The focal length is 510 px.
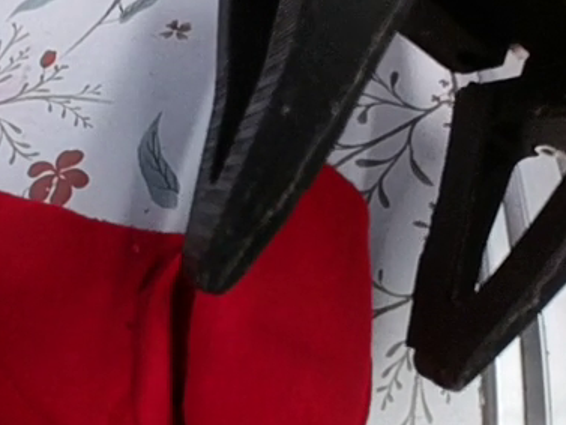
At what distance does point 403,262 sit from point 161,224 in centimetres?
6.5

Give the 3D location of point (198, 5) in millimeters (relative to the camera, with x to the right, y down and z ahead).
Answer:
(-30, -76, 175)

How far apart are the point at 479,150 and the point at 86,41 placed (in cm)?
12.7

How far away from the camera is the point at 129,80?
15.1 cm

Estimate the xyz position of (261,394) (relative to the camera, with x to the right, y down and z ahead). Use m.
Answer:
(-0.003, 0.031, 0.083)

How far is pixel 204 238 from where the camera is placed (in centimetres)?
7.0

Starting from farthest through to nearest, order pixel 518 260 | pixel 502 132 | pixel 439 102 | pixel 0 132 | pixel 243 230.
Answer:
pixel 439 102
pixel 0 132
pixel 502 132
pixel 518 260
pixel 243 230

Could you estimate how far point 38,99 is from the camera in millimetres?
141

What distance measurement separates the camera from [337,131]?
0.205 ft

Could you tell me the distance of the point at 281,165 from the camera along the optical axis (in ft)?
0.206

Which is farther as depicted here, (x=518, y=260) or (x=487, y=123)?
(x=487, y=123)

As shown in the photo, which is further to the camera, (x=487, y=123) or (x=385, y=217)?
(x=385, y=217)

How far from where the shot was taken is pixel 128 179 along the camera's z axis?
5.24 inches

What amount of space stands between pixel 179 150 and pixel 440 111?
0.297 ft

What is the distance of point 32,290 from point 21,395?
0.024m

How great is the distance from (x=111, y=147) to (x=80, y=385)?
6.7 centimetres

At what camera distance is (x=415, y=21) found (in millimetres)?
112

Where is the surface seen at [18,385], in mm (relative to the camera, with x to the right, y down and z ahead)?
(-56, 37, 95)

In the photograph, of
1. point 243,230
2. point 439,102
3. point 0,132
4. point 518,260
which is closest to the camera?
point 243,230

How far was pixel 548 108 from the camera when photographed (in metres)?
0.096

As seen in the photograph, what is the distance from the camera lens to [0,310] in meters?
0.102

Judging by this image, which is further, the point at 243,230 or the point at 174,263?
the point at 174,263

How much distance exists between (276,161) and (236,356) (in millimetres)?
40
